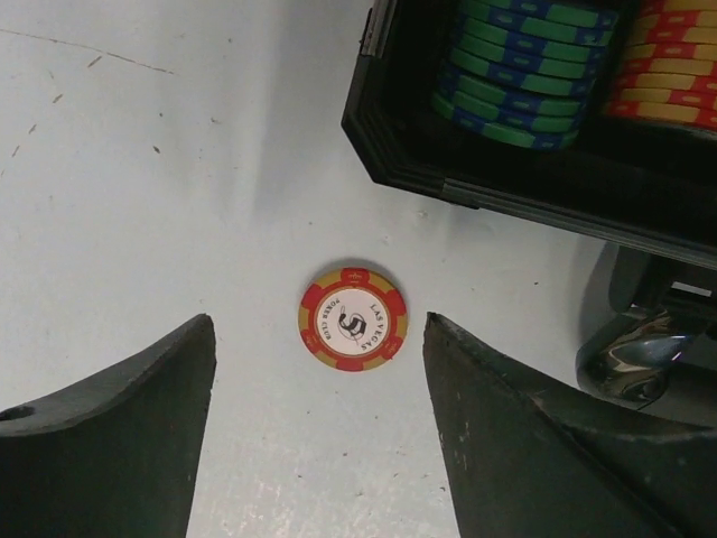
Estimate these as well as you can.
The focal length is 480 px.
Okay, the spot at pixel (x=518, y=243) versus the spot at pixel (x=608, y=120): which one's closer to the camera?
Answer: spot at pixel (x=608, y=120)
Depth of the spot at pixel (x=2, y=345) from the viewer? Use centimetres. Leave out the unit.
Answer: 18.8
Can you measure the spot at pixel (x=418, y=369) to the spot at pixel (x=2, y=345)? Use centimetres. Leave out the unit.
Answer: 17.0
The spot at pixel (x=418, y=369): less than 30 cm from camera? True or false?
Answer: true
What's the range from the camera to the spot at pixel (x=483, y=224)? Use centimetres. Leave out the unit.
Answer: 16.8
